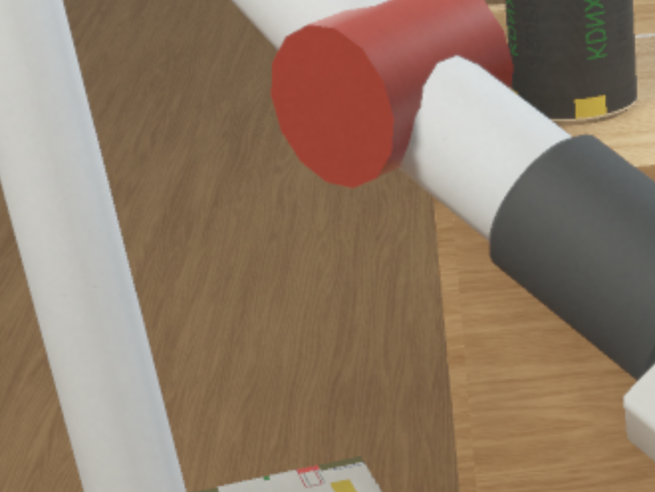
the surface at (614, 425) camera distance (millimetres) = 1007
measured depth of the surface at (322, 86) (millimetres) = 664
the surface at (578, 90) distance from viewpoint (millimetres) = 1009
farther from viewpoint the surface at (556, 447) vs the surface at (344, 439) = surface at (344, 439)
camera proximity the surface at (284, 479) vs the surface at (326, 133) = surface at (326, 133)
the surface at (284, 479)–the surface at (322, 86) distance (millimetres) = 617
d(the surface at (326, 133), the surface at (556, 447)) (millimetres) = 389
